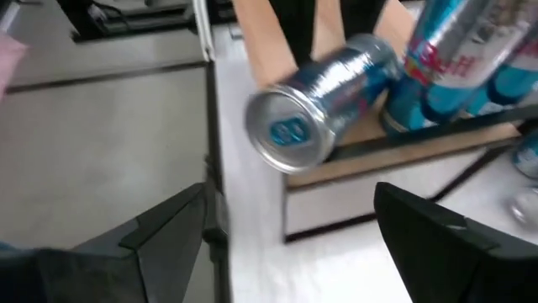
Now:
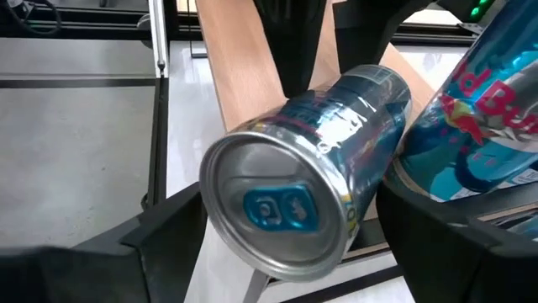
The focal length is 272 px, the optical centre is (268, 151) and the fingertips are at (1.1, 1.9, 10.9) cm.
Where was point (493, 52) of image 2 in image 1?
[428, 21]
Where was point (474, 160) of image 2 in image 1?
[430, 99]
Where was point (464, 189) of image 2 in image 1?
[428, 122]
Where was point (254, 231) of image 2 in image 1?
[276, 148]
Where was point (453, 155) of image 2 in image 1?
[416, 97]
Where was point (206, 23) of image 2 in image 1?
[239, 9]
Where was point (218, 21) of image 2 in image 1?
[248, 6]
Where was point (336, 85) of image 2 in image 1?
[331, 55]
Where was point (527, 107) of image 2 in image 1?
[449, 58]
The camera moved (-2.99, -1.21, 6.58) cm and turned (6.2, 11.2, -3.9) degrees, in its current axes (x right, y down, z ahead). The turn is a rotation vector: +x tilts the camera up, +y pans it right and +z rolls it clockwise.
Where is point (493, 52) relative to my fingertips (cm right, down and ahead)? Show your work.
Match in image 1: (428, 21)
Lens distortion: small
Without the rotation = (428, 21) rotated by (-6.2, -11.2, 3.9) degrees = (365, 73)
Shift in x = 365 − 493 = -128 px
Pixels from centre = 365 − 268 = 97 px
Depth = (focal length × move right − pixels from centre × move ahead) / shift = (272 × (-2.99) − 97 × 6.58) / (-128) = (-813.28 − 638.26) / (-128) = -1451.54 / (-128) = 11.3 cm
Right of the camera ≈ 9.5 cm
Down from the camera ≈ -4.2 cm
Offset = (right, down, depth) − fingertips = (9.5, -4.2, 11.3) − (1.1, 1.9, 10.9) = (8.4, -6.1, 0.4) cm
Between the fingers? no
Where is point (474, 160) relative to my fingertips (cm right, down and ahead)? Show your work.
Match in image 1: (430, 99)
Lens distortion: small
Without the rotation = (430, 99) rotated by (-6.2, -11.2, 3.9) degrees = (365, 141)
Shift in x = 365 − 474 = -109 px
Pixels from centre = 365 − 268 = 97 px
Depth = (focal length × move right − pixels from centre × move ahead) / shift = (272 × (-2.99) − 97 × 6.58) / (-109) = (-813.28 − 638.26) / (-109) = -1451.54 / (-109) = 13.3 cm
Right of the camera = (x − centre x) × depth / focal length = (474 − 268) × 13.3 / 272 = 10.1 cm
Down from the camera = (y − centre y) × depth / focal length = (160 − 151) × 13.3 / 272 = 0.4 cm
Offset = (right, down, depth) − fingertips = (10.1, 0.4, 13.3) − (1.1, 1.9, 10.9) = (9.0, -1.5, 2.4) cm
Between the fingers? no
